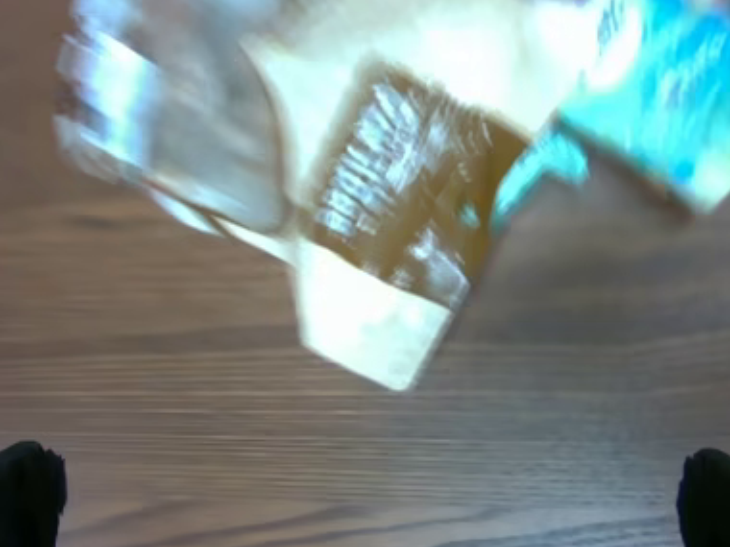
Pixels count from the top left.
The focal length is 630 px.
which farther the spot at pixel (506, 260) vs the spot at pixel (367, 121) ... spot at pixel (506, 260)
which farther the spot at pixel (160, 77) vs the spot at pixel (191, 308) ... spot at pixel (191, 308)
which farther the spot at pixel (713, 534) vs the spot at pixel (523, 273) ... spot at pixel (523, 273)
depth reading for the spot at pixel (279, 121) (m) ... 0.240
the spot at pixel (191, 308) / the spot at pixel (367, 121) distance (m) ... 0.150
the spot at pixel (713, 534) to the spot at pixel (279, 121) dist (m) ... 0.198
